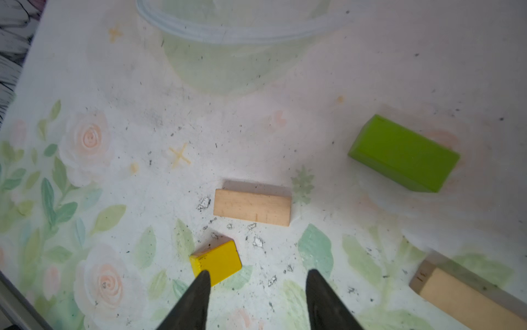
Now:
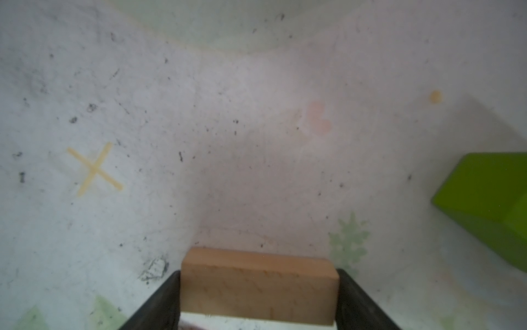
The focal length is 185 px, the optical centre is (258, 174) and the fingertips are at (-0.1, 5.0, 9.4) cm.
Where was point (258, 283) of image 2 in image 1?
[250, 200]
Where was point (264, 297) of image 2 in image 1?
[253, 208]
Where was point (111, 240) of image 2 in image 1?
[185, 189]
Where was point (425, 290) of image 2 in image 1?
[354, 208]
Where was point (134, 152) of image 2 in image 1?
[196, 146]
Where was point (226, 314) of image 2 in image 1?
[234, 217]
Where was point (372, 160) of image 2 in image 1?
[310, 136]
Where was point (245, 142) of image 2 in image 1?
[245, 134]
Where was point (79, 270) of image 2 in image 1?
[170, 205]
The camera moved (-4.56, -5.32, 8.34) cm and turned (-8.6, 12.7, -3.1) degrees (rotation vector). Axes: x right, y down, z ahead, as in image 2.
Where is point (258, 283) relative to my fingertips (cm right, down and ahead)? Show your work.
In image 1: (250, 200)
Lens distortion: small
Without the rotation = (250, 200) rotated by (8.6, -12.7, 3.1) degrees = (207, 171)
Disparity in y = 171 − 283 = -112 px
Pixels from centre = 171 − 174 = -3 px
Depth = (focal length × move down − pixels from centre × move ahead) / disparity = (185 × (-5.32) − (-3) × 8.34) / (-112) = (-984.2 − (-25.02)) / (-112) = -959.18 / (-112) = 8.6 cm
Right of the camera ≈ 0.0 cm
Down from the camera ≈ 4.7 cm
Offset = (right, down, depth) − fingertips = (0.0, 4.7, 8.6) − (-0.1, 5.0, 9.4) = (0.1, -0.3, -0.8) cm
Between the fingers? yes
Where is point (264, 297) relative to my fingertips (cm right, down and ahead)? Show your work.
In image 1: (253, 208)
Lens distortion: small
Without the rotation = (253, 208) rotated by (8.6, -12.7, 3.1) degrees = (210, 179)
Disparity in y = 179 − 297 = -118 px
Pixels from centre = 179 − 174 = 5 px
Depth = (focal length × move down − pixels from centre × move ahead) / disparity = (185 × (-5.32) − 5 × 8.34) / (-118) = (-984.2 − 41.7) / (-118) = -1025.9 / (-118) = 8.7 cm
Right of the camera ≈ 0.3 cm
Down from the camera ≈ 5.4 cm
Offset = (right, down, depth) − fingertips = (0.3, 5.4, 8.7) − (-0.1, 5.0, 9.4) = (0.4, 0.4, -0.7) cm
Between the fingers? yes
